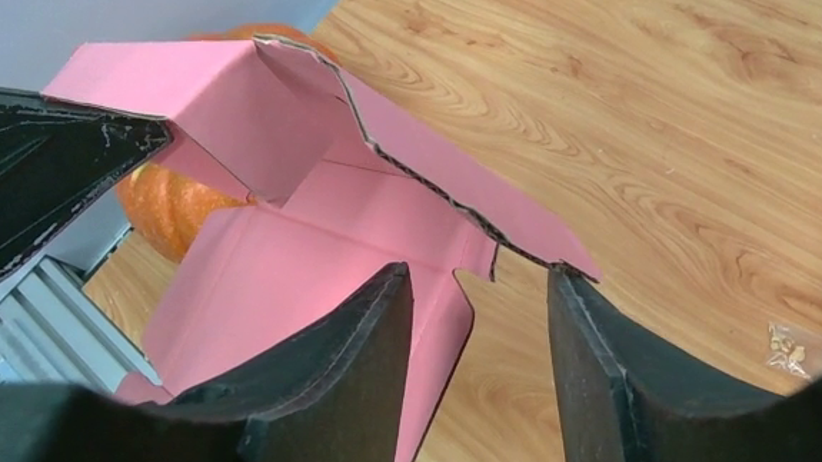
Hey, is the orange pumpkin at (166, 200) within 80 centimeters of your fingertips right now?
Yes

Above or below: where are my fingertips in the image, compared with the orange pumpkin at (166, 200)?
Below

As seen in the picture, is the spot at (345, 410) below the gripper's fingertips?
Yes

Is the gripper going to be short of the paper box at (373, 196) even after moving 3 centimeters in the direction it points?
Yes

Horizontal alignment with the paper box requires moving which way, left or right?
Left

